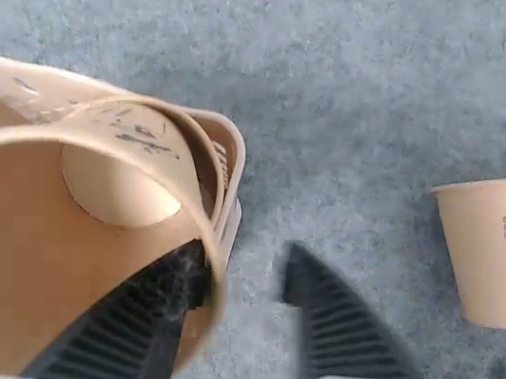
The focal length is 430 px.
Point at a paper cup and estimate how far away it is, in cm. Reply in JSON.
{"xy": [485, 216], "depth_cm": 25.3}
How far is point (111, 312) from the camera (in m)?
0.097
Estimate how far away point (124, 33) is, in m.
0.364
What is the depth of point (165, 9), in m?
0.365
